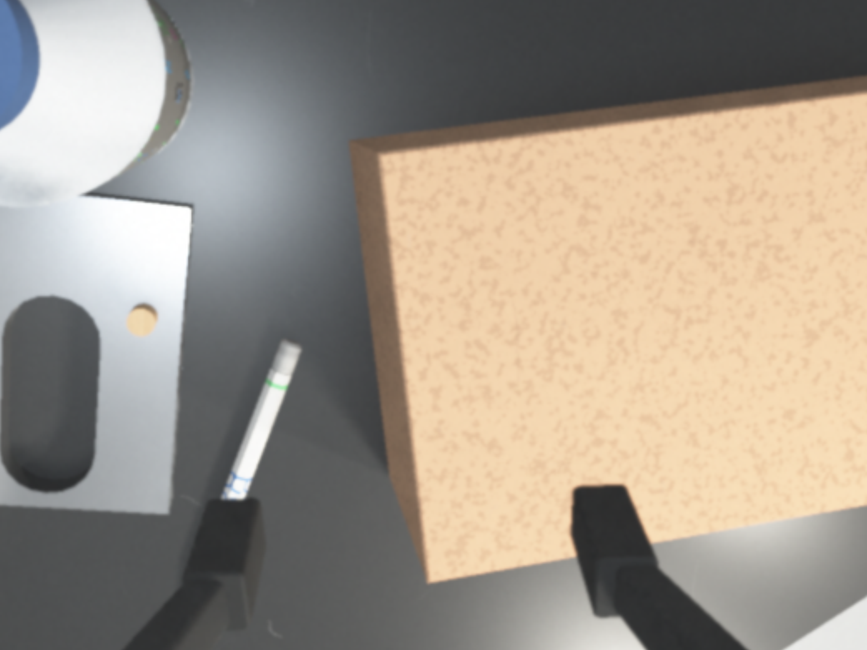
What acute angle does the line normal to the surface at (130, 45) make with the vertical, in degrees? about 62 deg
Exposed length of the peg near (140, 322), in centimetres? about 1.0 cm
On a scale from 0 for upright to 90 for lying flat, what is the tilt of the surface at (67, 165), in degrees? about 28 deg
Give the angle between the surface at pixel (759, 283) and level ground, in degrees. about 0 deg
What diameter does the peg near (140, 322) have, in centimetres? about 0.9 cm
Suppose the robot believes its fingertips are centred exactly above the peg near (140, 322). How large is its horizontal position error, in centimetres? about 7.1 cm
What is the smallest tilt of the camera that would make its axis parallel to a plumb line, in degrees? about 18 deg
